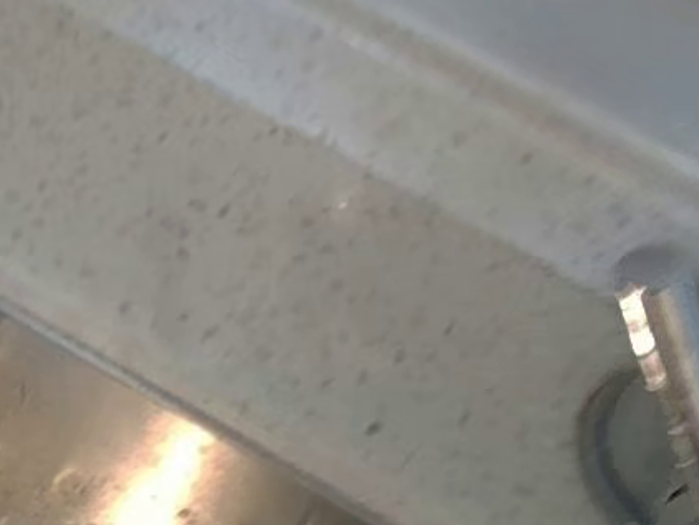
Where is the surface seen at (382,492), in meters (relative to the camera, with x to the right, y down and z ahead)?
(0.007, 0.056, 0.266)

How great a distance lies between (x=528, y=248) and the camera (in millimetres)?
316

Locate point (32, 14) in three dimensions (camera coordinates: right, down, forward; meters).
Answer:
(-0.096, -0.075, 0.314)

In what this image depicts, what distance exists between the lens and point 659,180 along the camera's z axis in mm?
292

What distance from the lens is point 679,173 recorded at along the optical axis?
29.1 centimetres

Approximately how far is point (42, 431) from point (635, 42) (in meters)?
0.19

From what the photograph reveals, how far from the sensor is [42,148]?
11.35 inches

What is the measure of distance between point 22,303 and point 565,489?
14.5cm

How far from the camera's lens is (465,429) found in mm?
281

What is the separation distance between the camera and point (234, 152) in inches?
12.12

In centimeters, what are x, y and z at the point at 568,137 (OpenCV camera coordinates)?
(5.7, -3.4, 29.3)

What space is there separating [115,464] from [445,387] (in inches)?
3.71

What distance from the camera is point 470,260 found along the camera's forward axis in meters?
0.31

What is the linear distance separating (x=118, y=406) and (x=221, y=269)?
0.146ft

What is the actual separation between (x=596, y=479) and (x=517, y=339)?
0.04 metres

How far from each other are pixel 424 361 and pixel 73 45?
0.14m

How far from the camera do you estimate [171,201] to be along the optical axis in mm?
291

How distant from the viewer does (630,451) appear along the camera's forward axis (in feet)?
0.94
